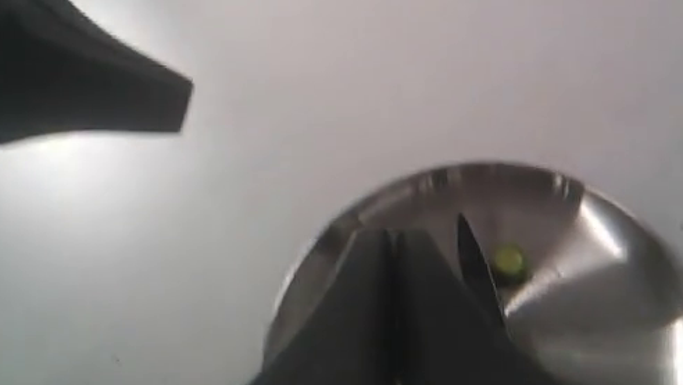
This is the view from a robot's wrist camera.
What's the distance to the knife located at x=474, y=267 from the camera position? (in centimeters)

44.3cm

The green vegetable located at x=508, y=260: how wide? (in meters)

0.023m

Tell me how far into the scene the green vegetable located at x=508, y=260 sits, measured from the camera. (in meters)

0.452m

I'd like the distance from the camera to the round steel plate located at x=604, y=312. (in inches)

16.4in

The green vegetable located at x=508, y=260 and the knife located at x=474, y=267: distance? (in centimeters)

2.6cm

